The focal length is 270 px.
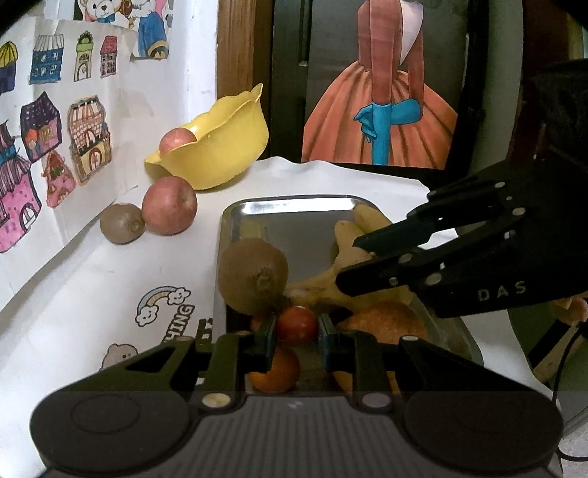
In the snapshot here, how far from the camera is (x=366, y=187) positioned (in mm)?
468

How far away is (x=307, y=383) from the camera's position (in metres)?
0.172

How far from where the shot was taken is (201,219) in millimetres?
346

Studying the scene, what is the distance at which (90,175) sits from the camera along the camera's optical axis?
25.7 centimetres

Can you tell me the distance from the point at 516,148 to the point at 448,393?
101.7 centimetres

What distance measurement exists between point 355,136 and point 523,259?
32.48 inches

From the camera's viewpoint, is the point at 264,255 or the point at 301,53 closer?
the point at 264,255

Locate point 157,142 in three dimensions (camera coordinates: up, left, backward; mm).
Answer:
(202, 249, -415)

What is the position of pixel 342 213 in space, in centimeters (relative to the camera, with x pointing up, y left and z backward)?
(5.8, -6.6, -37.5)

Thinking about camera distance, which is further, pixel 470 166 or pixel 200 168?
pixel 470 166

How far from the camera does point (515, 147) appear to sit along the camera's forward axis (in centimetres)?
66.0

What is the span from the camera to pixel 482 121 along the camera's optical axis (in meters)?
0.817

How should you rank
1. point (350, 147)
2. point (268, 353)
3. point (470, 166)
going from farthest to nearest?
point (470, 166), point (350, 147), point (268, 353)

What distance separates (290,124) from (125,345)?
74.5cm

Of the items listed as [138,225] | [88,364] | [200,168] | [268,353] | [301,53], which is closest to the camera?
[268,353]

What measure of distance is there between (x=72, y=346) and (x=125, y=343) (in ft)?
0.186

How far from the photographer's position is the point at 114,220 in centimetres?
27.1

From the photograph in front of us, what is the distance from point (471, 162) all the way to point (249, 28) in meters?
1.002

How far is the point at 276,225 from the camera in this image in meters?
0.341

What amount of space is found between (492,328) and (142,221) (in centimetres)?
40.7

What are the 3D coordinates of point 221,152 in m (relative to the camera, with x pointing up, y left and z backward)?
(0.140, 0.102, -0.348)

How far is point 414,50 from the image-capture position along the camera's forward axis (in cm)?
64.5
